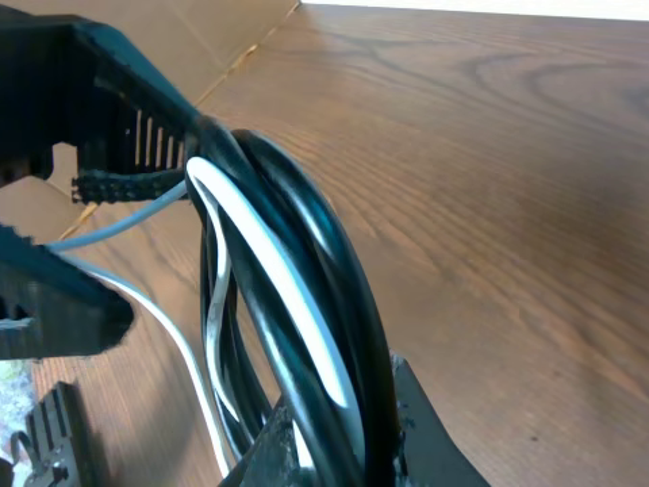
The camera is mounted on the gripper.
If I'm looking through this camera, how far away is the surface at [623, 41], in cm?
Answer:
43.9 cm
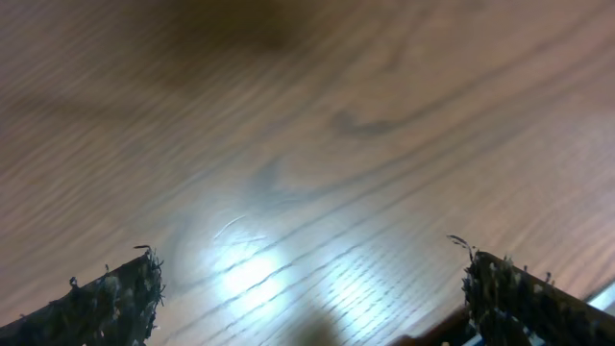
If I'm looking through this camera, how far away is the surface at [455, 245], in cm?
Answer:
25.4 cm
